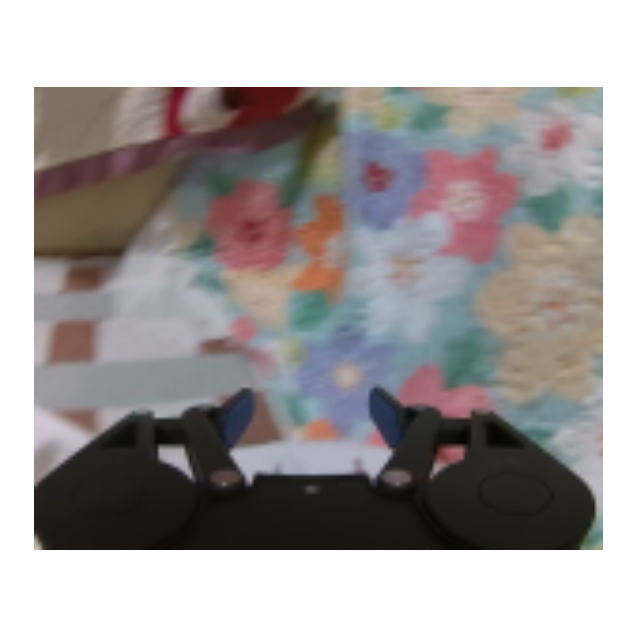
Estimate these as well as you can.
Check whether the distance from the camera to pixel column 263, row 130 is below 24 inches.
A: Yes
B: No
A

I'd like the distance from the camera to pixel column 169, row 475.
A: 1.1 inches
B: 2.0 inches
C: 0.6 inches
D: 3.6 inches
B

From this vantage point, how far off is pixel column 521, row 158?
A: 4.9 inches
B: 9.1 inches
B

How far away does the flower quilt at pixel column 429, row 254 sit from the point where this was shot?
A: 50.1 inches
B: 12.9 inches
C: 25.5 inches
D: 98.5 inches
B

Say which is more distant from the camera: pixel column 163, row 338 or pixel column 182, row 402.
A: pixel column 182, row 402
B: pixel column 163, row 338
B

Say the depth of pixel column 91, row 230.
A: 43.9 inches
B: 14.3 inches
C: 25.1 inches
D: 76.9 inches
B

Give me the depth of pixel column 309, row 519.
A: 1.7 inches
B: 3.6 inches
A

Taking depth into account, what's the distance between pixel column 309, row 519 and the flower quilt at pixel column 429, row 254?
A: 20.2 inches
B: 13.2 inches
B

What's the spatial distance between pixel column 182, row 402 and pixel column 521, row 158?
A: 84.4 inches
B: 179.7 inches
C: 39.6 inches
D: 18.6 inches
D

